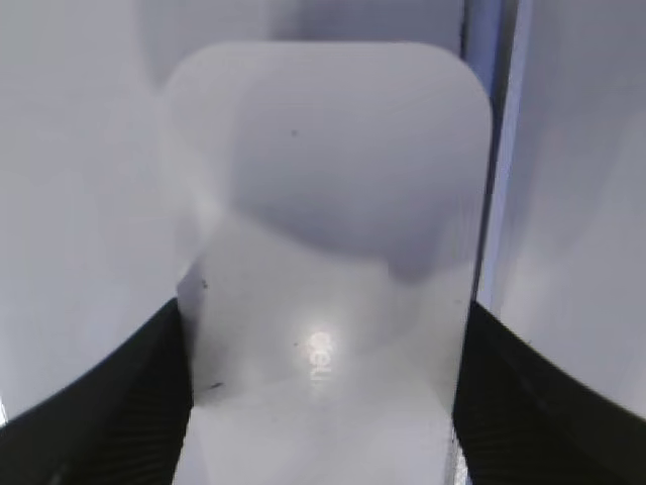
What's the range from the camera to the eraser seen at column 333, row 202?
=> 103 mm
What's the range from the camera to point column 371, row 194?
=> 103 mm
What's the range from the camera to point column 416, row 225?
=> 105 mm
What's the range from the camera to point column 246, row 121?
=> 97 mm
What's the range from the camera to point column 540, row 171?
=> 170 mm
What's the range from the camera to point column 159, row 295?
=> 167 mm
